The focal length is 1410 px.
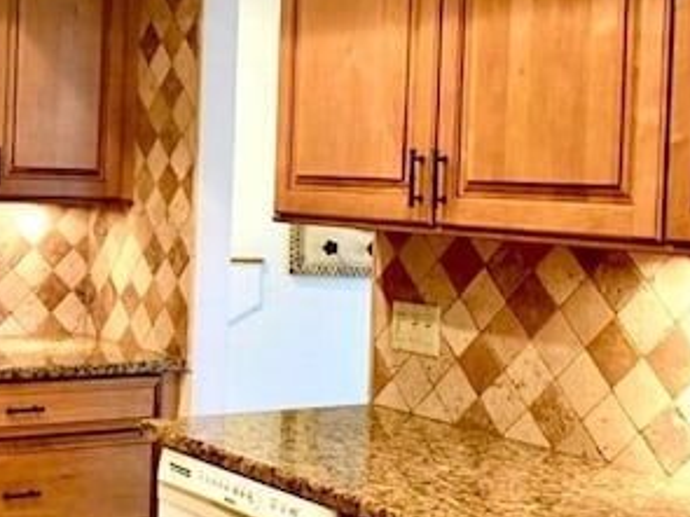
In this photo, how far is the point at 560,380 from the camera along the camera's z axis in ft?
9.25

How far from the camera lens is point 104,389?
3789 millimetres

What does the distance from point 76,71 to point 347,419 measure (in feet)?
5.01

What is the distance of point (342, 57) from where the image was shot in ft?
9.57

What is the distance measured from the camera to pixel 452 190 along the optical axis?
2.67m

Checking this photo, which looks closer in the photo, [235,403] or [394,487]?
[394,487]

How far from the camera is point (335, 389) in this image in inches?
215

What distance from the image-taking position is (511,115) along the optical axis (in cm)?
255

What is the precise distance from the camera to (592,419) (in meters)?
2.75

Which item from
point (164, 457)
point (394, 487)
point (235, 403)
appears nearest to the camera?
point (394, 487)

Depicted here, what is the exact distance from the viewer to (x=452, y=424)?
3064mm

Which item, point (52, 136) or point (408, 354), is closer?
point (408, 354)

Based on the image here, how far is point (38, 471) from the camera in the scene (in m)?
3.69

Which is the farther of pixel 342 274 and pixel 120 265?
pixel 342 274

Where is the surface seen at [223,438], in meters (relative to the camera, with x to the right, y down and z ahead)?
(-0.24, 0.36, 2.79)

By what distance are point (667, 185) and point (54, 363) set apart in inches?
77.7

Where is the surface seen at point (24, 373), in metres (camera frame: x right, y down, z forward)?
(-0.83, 0.30, 3.61)

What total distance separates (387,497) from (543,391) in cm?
62

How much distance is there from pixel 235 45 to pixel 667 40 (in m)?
1.89

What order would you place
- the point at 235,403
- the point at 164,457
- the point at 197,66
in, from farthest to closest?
the point at 235,403, the point at 197,66, the point at 164,457

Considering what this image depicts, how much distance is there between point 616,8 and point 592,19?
2.0 inches

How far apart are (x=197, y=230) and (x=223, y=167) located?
0.64 ft

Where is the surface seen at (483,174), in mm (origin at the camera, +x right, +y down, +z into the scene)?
(247, -150, 2608)
